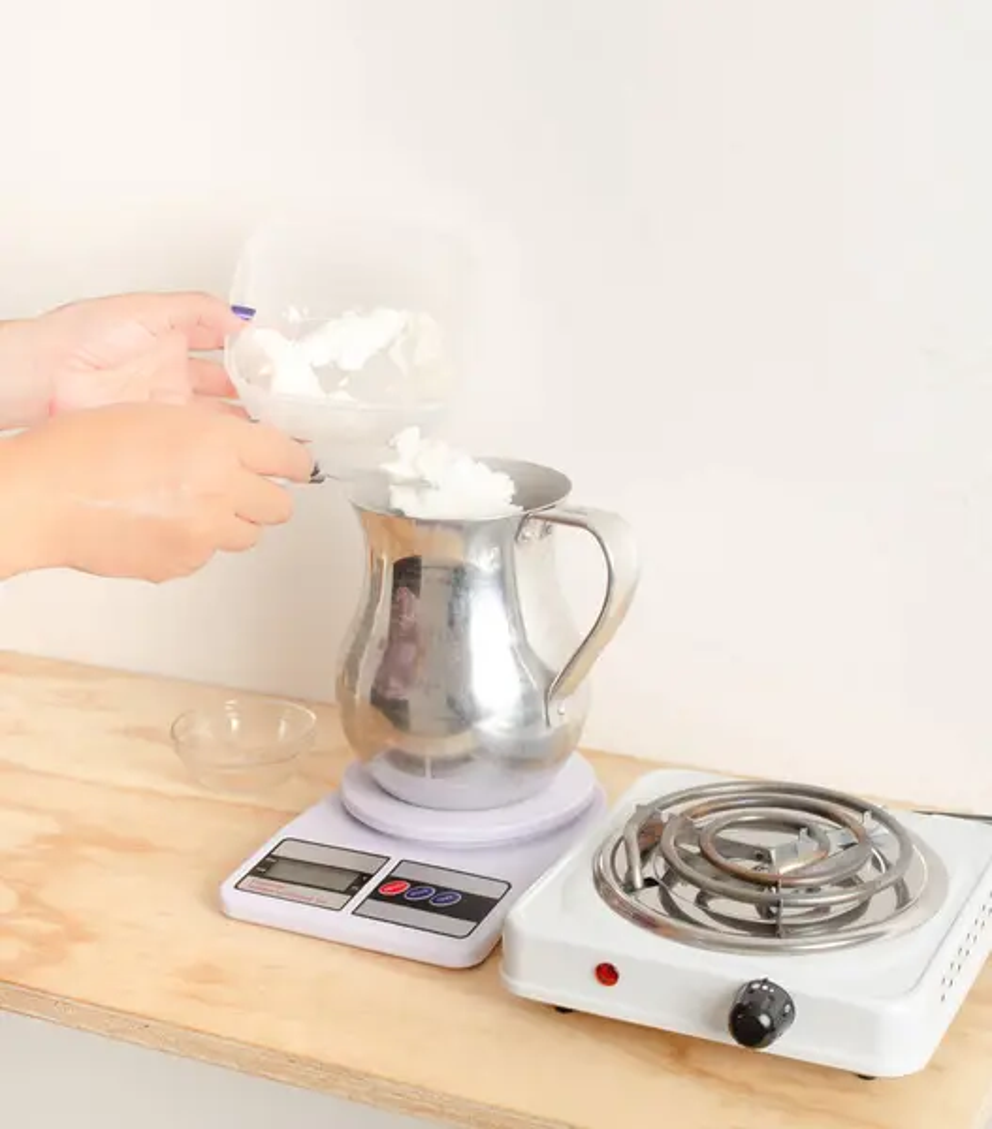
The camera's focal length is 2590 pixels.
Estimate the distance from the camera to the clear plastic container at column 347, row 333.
1.54m.
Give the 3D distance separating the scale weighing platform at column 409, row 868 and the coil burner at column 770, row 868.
0.22m.
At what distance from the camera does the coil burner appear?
1.35m.
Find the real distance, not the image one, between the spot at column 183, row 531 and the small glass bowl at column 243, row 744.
0.27m.
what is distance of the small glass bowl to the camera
1.65m.
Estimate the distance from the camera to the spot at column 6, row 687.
1.77m.
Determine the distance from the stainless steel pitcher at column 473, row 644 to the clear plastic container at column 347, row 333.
0.21m.
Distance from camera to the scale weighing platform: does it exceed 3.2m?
No.
